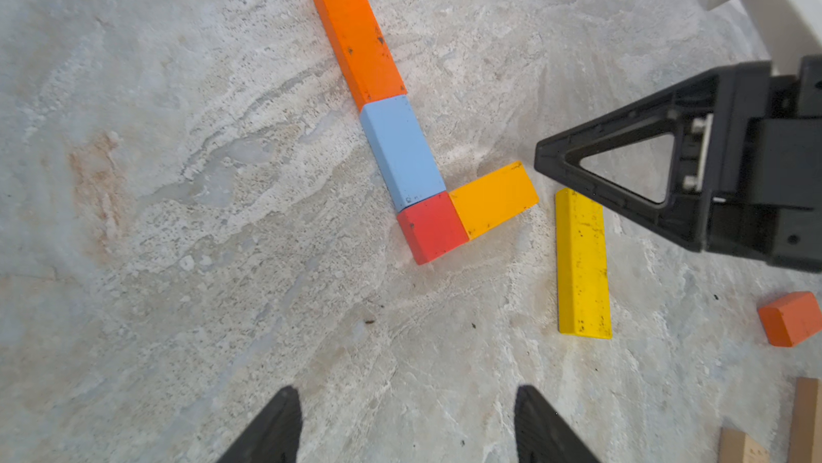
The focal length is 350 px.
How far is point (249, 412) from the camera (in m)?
0.153
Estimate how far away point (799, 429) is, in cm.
26.8
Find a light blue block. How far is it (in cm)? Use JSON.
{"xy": [403, 152], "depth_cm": 19.7}
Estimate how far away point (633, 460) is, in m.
0.215
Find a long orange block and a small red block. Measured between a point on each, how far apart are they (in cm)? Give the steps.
Long orange block: pixel (356, 33), depth ≈ 20.7 cm
Small red block: pixel (431, 229), depth ≈ 19.1 cm
Difference in the image plane ≈ 11.7 cm
Depth difference = 20.7 - 19.1 = 1.6 cm
Straight-line distance = sqrt(difference in the image plane^2 + depth difference^2) = sqrt(11.7^2 + 1.6^2) = 11.8 cm
